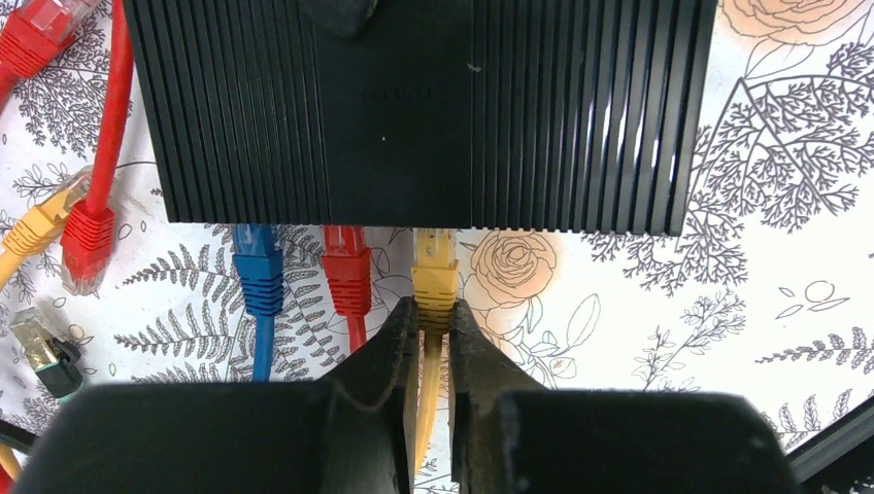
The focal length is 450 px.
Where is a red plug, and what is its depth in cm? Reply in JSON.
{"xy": [344, 257], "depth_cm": 13.8}
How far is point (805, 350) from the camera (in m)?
0.137
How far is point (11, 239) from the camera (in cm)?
15.7
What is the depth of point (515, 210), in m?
0.110
